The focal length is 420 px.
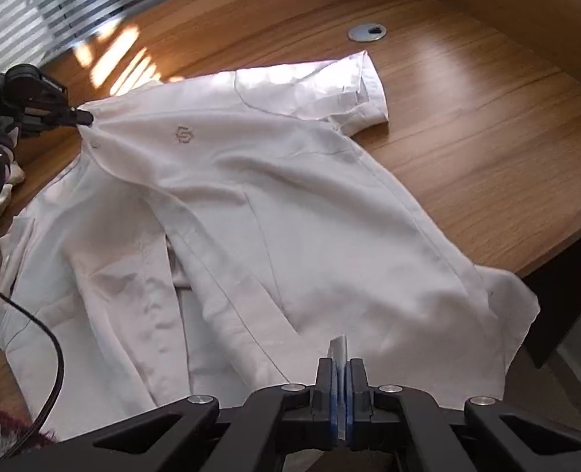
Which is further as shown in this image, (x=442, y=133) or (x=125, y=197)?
(x=125, y=197)

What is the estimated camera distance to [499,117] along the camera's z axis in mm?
436

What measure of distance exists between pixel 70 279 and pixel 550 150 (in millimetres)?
548

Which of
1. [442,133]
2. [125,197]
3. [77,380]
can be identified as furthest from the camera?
[125,197]

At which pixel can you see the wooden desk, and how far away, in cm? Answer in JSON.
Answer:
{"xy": [495, 111], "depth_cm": 44.2}

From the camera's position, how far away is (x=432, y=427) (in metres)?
0.074

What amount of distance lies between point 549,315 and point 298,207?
0.666 m

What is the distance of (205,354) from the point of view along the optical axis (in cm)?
34.7

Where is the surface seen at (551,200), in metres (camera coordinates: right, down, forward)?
(0.245, -0.038, 0.352)

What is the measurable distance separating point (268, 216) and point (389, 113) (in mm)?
195

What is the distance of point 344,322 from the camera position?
0.330 meters

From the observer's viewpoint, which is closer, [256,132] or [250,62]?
[256,132]

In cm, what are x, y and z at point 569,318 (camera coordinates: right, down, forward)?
(55.0, 15.7, 70.9)

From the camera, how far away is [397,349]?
312mm

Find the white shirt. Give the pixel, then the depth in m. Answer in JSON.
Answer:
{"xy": [260, 203], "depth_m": 0.436}

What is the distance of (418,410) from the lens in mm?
83

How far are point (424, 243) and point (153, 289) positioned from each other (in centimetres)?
25.9

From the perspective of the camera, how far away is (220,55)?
69.0 centimetres

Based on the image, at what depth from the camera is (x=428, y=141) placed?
43.7 centimetres
